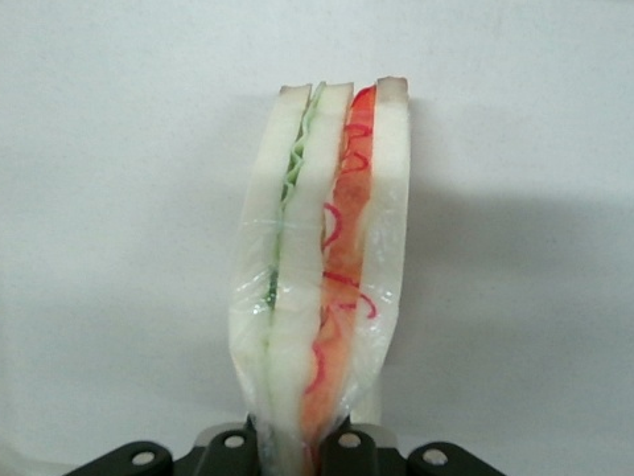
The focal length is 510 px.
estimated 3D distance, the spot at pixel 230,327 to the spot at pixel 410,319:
11.7 cm.
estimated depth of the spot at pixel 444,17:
19.8 cm.
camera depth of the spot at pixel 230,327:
13.5 cm.
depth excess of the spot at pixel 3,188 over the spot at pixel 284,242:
9.9 cm.
